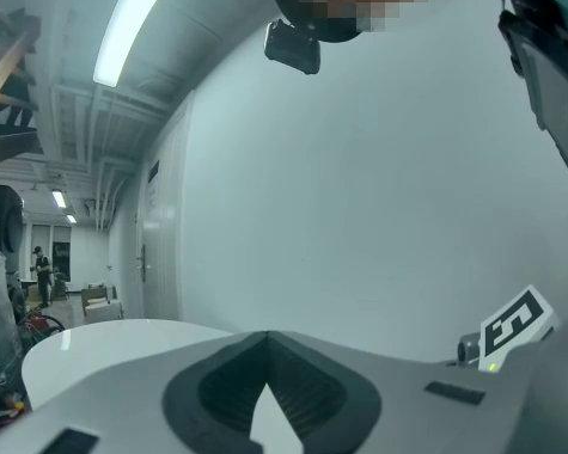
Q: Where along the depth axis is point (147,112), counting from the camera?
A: I'd estimate 39.3 in.
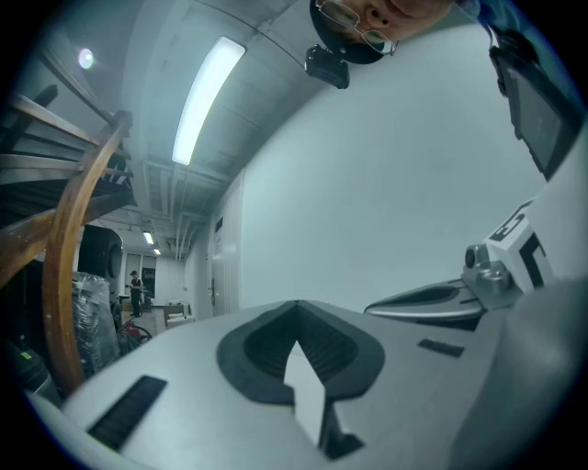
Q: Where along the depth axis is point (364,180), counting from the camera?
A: I'd estimate 14.1 in.
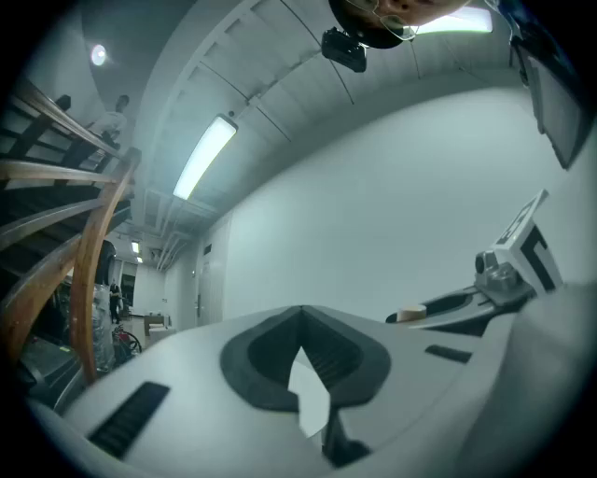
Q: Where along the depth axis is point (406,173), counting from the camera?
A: I'd estimate 19.7 in.
